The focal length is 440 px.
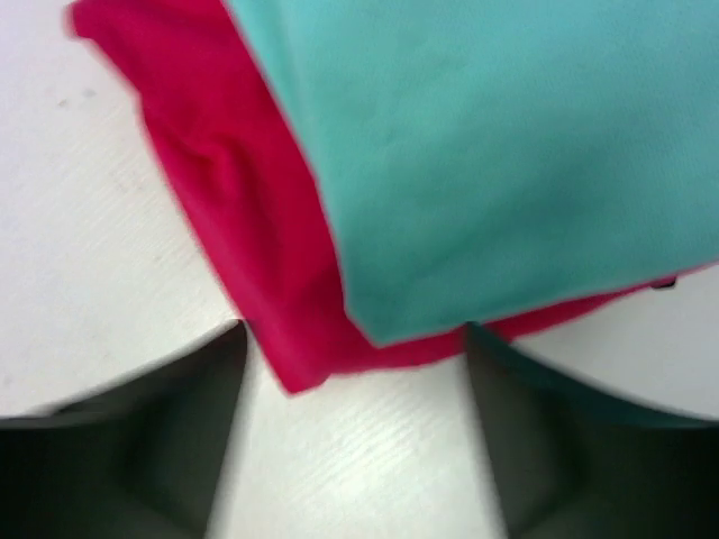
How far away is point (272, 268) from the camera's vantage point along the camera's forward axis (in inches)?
7.43

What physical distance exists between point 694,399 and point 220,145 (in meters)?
0.252

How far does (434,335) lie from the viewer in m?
0.157

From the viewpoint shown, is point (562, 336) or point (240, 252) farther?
point (562, 336)

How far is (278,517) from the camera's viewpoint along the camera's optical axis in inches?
9.84

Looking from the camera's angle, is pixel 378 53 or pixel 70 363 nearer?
pixel 378 53

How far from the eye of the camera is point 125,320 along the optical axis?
0.252 meters

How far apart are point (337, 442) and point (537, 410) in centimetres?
18.7

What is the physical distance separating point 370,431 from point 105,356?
0.522 feet

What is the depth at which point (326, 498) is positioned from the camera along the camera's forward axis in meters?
0.245

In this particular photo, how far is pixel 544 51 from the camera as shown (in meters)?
0.127

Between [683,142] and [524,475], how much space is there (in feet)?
0.371

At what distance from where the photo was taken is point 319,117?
0.144 meters

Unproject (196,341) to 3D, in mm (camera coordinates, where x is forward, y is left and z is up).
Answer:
(247, 90, -41)

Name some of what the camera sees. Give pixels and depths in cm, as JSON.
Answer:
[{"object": "crimson shirt", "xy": [260, 225], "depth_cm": 18.5}]

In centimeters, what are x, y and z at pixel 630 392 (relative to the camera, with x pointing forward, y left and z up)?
(21.8, -13.6, -6.2)

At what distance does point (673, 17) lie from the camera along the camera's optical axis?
12.1cm

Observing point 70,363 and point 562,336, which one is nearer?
point 562,336
